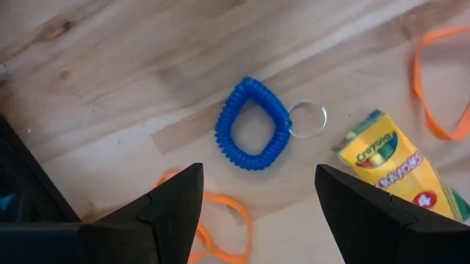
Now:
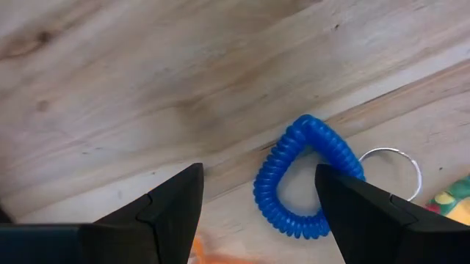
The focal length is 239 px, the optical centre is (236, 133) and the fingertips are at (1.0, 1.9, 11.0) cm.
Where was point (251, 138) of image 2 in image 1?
[213, 95]
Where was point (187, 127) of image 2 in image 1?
[166, 89]
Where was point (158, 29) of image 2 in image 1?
[146, 19]
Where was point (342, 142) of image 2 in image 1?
[276, 99]
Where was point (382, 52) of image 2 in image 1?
[299, 30]
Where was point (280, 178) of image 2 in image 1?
[230, 128]
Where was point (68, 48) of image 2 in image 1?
[84, 33]
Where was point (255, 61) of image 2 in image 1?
[212, 40]
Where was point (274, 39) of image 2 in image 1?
[224, 24]
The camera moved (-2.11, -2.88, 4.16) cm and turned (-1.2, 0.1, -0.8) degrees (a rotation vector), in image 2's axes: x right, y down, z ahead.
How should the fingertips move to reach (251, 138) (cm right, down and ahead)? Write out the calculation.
In image 1: (213, 95)
Lens distortion: small
Corrected for the turn = (213, 95) rotated by (1.2, -0.1, 0.8) degrees = (213, 90)
Shift in y = 90 − 138 = -48 px
Pixels from centre = 90 − 133 = -43 px
Depth = (focal length × move down − pixels from centre × move ahead) / shift = (239 × (-2.88) − (-43) × 4.16) / (-48) = (-688.32 − (-178.88)) / (-48) = -509.44 / (-48) = 10.6 cm
Right of the camera = (x − centre x) × depth / focal length = (251 − 236) × 10.6 / 239 = 0.7 cm
Down from the camera = (y − centre y) × depth / focal length = (138 − 133) × 10.6 / 239 = 0.2 cm
Offset = (right, down, depth) − fingertips = (0.7, 0.2, 10.6) − (1.0, 1.9, 11.0) = (-0.3, -1.7, -0.4) cm
Would the fingertips close on that exact spot? maybe
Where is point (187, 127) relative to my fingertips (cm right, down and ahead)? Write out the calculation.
In image 1: (166, 89)
Lens distortion: small
Corrected for the turn = (166, 89) rotated by (1.2, -0.1, 0.8) degrees = (166, 83)
Shift in y = 83 − 127 = -44 px
Pixels from centre = 83 − 133 = -50 px
Depth = (focal length × move down − pixels from centre × move ahead) / shift = (239 × (-2.88) − (-50) × 4.16) / (-44) = (-688.32 − (-208)) / (-44) = -480.32 / (-44) = 10.9 cm
Right of the camera = (x − centre x) × depth / focal length = (187 − 236) × 10.9 / 239 = -2.2 cm
Down from the camera = (y − centre y) × depth / focal length = (127 − 133) × 10.9 / 239 = -0.3 cm
Offset = (right, down, depth) − fingertips = (-2.2, -0.3, 10.9) − (1.0, 1.9, 11.0) = (-3.2, -2.2, -0.1) cm
Would the fingertips close on that exact spot? no
